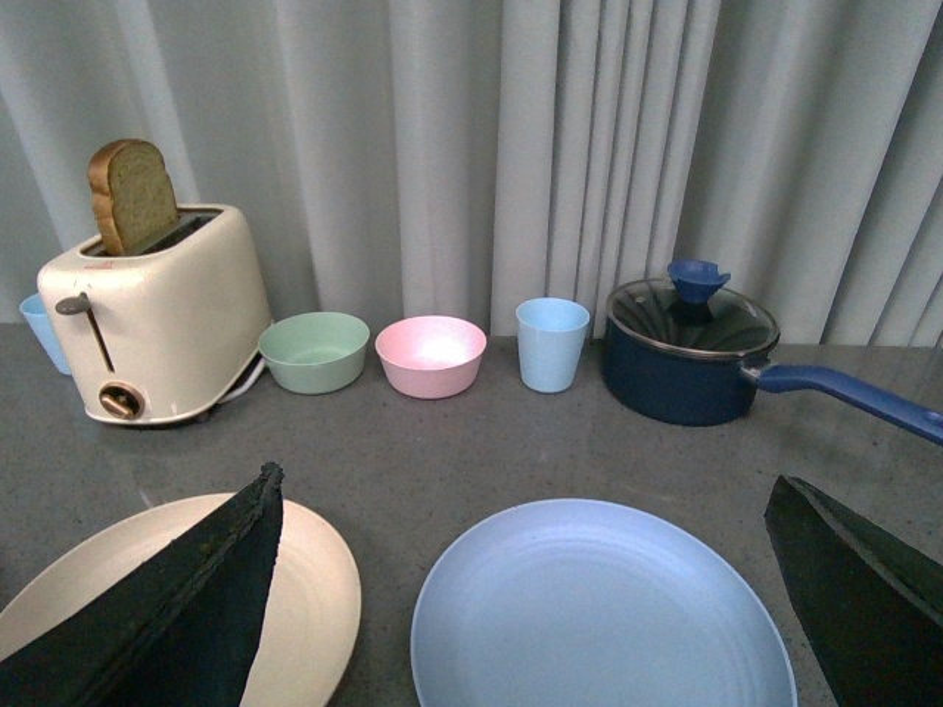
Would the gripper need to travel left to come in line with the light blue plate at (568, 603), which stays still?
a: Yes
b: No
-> b
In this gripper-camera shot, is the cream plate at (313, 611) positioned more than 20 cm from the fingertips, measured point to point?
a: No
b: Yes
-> b
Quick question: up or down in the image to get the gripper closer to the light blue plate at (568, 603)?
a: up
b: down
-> b
